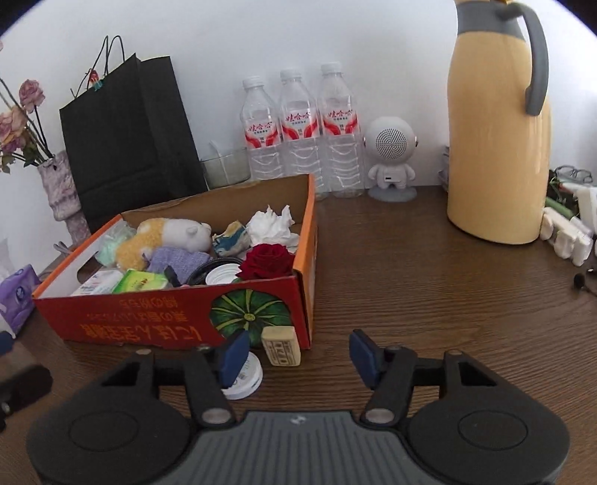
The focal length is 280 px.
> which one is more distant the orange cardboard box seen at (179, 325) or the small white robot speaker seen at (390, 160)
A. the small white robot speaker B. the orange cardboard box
A. the small white robot speaker
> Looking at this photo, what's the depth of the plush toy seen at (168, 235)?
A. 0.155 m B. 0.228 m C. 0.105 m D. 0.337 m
D. 0.337 m
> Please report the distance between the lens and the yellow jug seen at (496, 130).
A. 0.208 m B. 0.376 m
A. 0.208 m
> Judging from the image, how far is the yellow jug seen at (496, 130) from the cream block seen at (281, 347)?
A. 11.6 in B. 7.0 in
A. 11.6 in
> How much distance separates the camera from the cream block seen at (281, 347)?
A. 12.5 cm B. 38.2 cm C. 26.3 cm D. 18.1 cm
D. 18.1 cm
